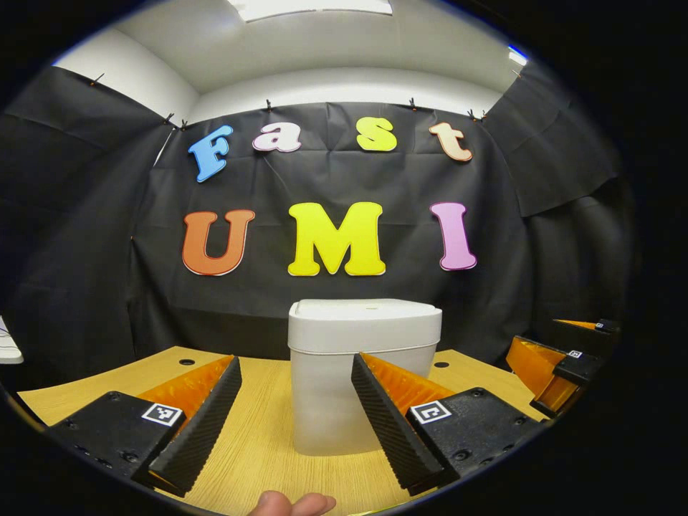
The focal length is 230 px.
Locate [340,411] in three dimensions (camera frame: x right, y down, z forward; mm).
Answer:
(7, 206, 217)

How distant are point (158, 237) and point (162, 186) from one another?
0.915 ft

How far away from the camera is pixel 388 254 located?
31.48 inches

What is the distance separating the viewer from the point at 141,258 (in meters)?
0.664

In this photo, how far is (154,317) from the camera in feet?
2.147

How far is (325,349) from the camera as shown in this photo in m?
0.220

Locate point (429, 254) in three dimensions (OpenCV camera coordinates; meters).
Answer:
(0.314, -0.014, 0.795)

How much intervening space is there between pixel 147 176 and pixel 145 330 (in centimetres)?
80.0

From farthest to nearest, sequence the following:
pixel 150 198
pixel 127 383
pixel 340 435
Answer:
1. pixel 150 198
2. pixel 127 383
3. pixel 340 435

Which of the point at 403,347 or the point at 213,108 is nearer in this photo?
the point at 403,347

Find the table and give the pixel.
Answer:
[245,444]

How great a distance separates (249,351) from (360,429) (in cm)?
61.9

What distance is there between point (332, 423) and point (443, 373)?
0.485m

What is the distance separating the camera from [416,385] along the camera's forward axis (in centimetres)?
10.1

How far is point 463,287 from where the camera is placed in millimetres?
778

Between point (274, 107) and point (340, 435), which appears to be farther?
point (274, 107)

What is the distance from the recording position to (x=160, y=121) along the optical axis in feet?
2.272

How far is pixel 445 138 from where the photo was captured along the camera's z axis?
85.8 cm
